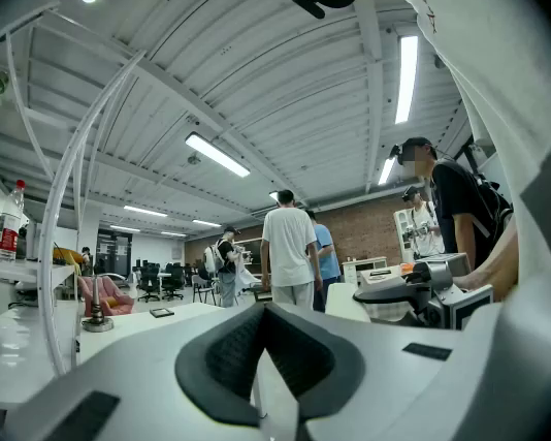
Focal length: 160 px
Q: Locate a white table and estimate the distance from the camera (metres).
A: (140, 321), 0.5 m
Q: Need the closer of pixel (222, 256) and pixel (367, 157) to the camera.
A: Closer: pixel (222, 256)
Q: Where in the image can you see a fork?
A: This image doesn't seem to have a fork in it.
